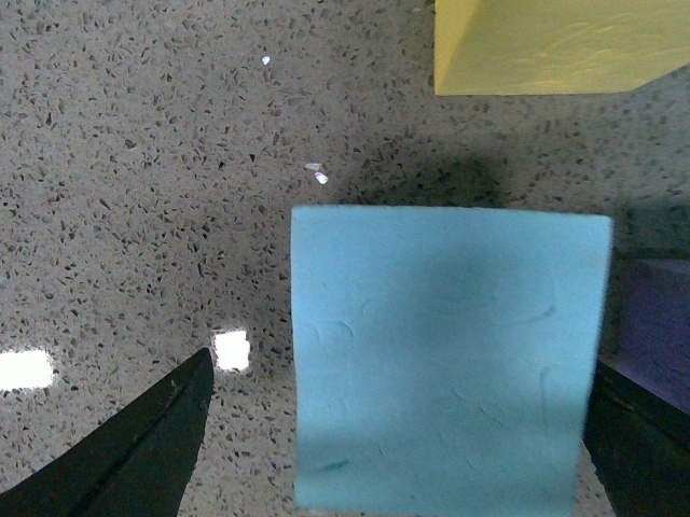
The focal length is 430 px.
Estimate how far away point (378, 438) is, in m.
0.08
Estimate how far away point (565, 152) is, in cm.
12.1
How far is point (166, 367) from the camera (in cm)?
13.9
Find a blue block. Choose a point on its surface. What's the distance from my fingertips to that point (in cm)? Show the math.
Where the fingertips would meet: pixel (379, 360), depth ≈ 10.0 cm
Blue block: pixel (447, 355), depth ≈ 7.4 cm
Ahead = object depth - fingertip depth = 7.4 - 10.0 = -2.6 cm
Right of the fingertips ≈ 1.0 cm
Down from the fingertips ≈ -0.7 cm
Distance = √(ahead² + right² + down²) = √((-2.6)² + 1.0² + (-0.7)²) = 2.9 cm
